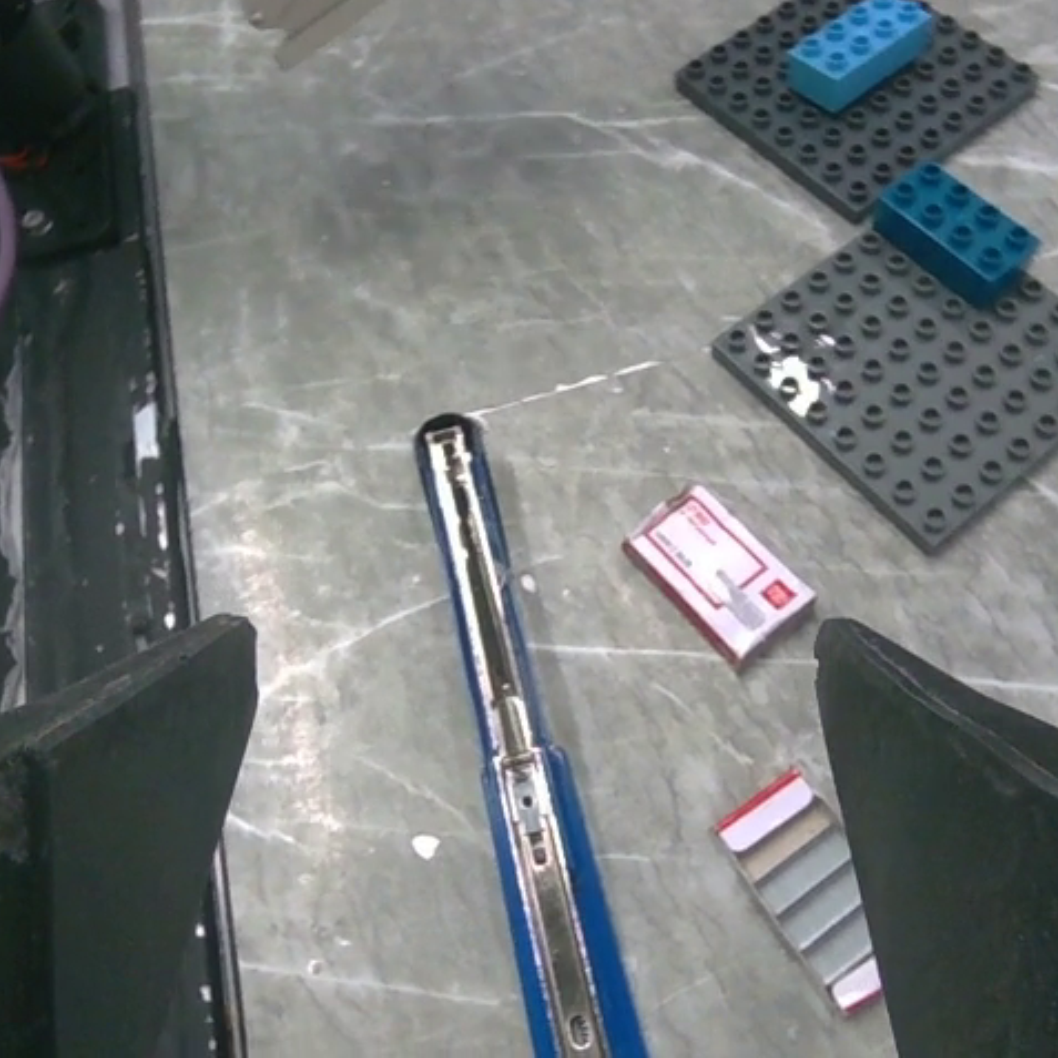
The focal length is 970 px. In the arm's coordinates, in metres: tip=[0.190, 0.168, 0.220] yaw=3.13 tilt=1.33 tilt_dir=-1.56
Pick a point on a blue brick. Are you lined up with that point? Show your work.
Blue brick: pixel (959, 236)
Where the gripper would land if it went straight down: (607, 841)
Offset right in the image ≈ 0.154 m
Offset up in the image ≈ 0.237 m
Image right, in the arm's axes = (cos(yaw), sin(yaw)) = (cos(3.13), sin(3.13)) = (-1.000, 0.012)
Image up, in the arm's axes = (-sin(yaw), cos(yaw)) = (-0.012, -1.000)
Move = offset right × image right + offset up × image up = 0.154 × (-1.000, 0.012) + 0.237 × (-0.012, -1.000) = (-0.157, -0.235) m
New position = tip + move = (0.190, 0.168) + (-0.157, -0.235) = (0.033, -0.067) m
Distance to move = √((-0.157)² + (-0.235)²) = 0.283 m
Lined up (within 0.02 m)? 0.283 ≥ 0.02, so no
